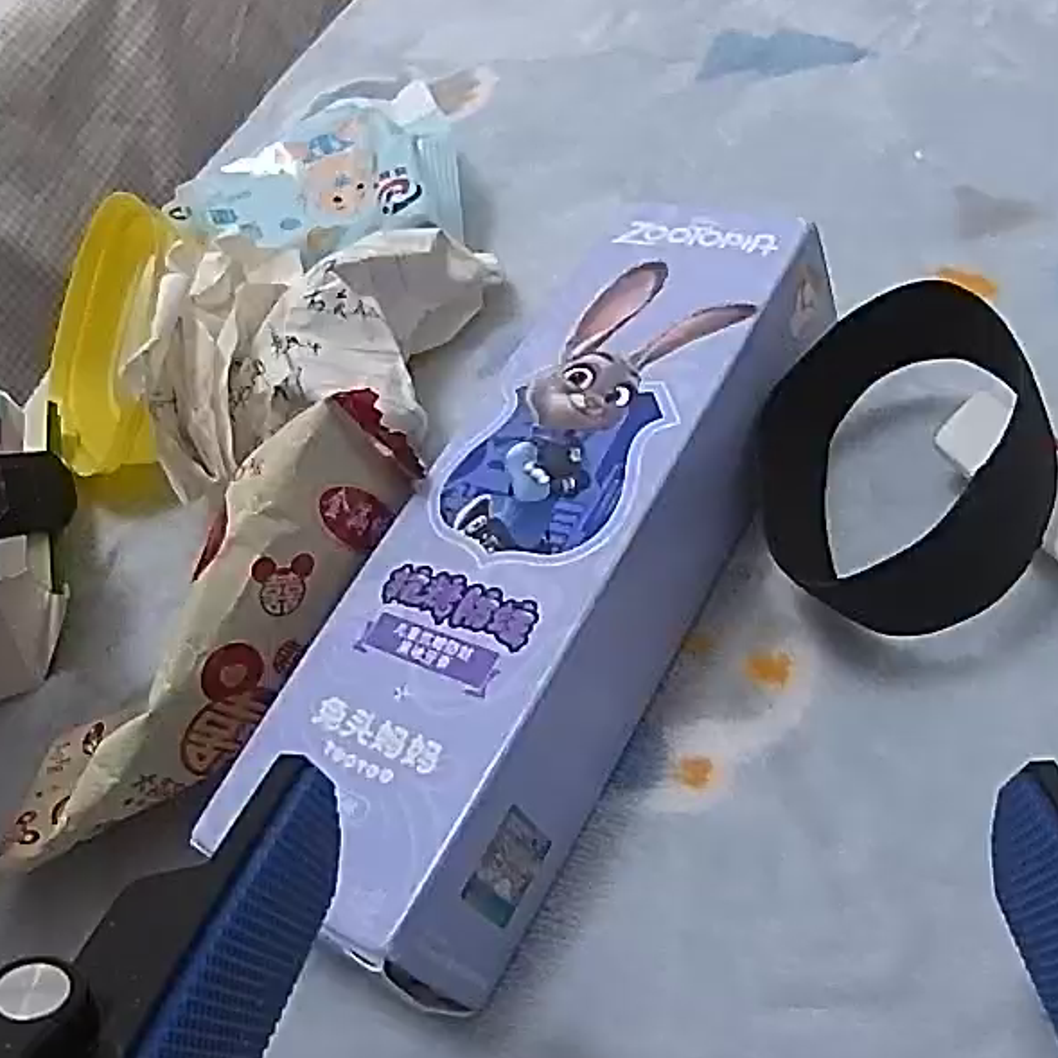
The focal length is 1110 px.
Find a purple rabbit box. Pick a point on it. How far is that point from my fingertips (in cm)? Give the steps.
Where the fingertips would meet: pixel (677, 795), depth ≈ 12.9 cm
Purple rabbit box: pixel (471, 694), depth ≈ 15.6 cm
Ahead = object depth - fingertip depth = 15.6 - 12.9 = 2.7 cm
Right of the fingertips ≈ -3.0 cm
Down from the fingertips ≈ -0.7 cm
Distance = √(ahead² + right² + down²) = √(2.7² + (-3.0)² + (-0.7)²) = 4.1 cm
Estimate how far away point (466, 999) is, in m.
0.151
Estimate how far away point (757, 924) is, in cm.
15.5
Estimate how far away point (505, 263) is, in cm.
27.8
